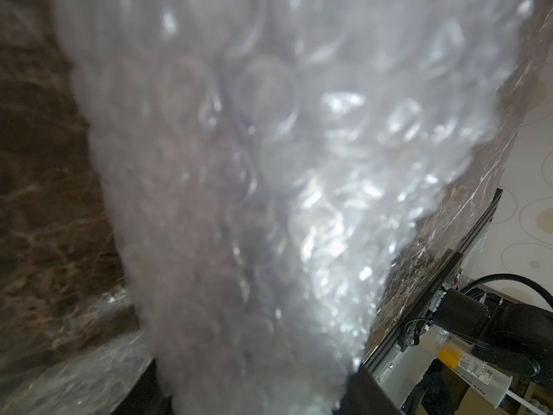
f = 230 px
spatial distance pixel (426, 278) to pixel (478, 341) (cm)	10
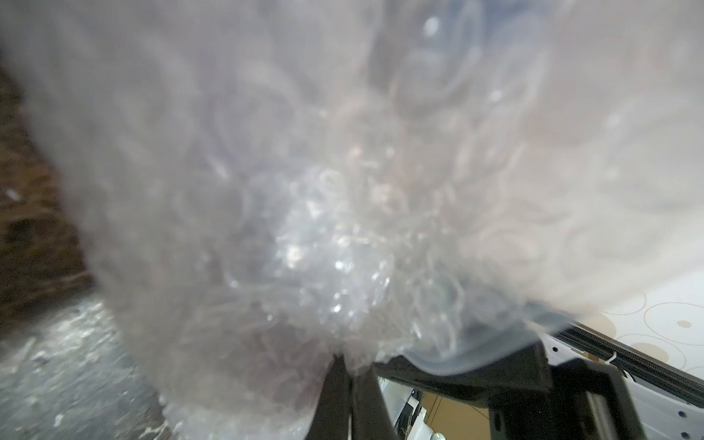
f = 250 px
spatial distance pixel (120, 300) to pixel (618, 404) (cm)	18
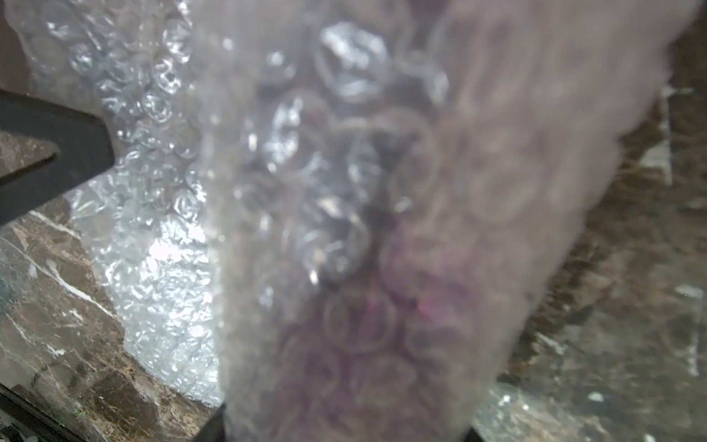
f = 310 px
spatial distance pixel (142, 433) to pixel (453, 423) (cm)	25
